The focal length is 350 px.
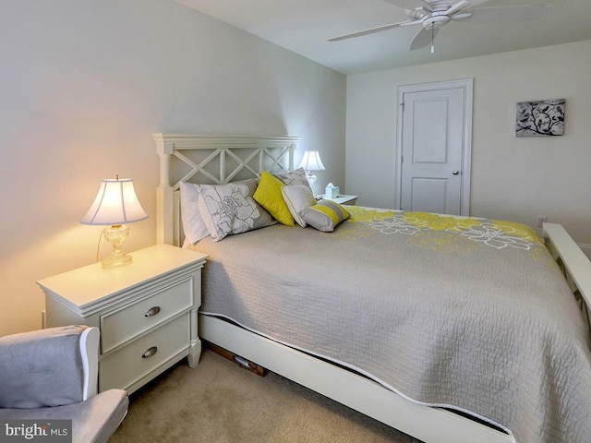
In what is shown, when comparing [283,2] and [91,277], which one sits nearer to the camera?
[91,277]

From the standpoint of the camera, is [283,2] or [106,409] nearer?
[106,409]

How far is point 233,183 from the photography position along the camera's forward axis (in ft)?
8.47

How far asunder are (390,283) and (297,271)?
46 cm

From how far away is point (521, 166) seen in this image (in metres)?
3.88

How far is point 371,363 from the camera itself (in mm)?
1559

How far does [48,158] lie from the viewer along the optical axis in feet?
5.92

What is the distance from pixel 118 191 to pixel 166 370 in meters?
1.06

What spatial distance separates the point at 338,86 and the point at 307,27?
171 centimetres

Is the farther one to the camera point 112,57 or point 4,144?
point 112,57

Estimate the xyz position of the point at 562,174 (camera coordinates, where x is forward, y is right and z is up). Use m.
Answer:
(3.70, 2.85, 0.50)

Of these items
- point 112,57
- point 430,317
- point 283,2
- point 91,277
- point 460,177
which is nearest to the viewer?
point 430,317

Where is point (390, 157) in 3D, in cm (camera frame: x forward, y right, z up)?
(466, 127, 86)

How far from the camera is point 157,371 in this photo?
6.07 ft

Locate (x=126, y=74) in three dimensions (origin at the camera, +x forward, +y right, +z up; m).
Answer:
(2.13, -1.03, 0.90)

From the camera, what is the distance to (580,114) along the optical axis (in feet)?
11.7

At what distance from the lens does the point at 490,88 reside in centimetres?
391

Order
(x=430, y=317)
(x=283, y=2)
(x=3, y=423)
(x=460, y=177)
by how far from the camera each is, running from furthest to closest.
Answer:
(x=460, y=177)
(x=283, y=2)
(x=430, y=317)
(x=3, y=423)

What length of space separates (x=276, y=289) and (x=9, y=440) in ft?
3.69

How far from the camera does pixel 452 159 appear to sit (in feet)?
14.0

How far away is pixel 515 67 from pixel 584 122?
89 centimetres

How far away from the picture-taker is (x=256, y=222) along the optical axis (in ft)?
7.98

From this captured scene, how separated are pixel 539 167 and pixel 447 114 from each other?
3.81ft
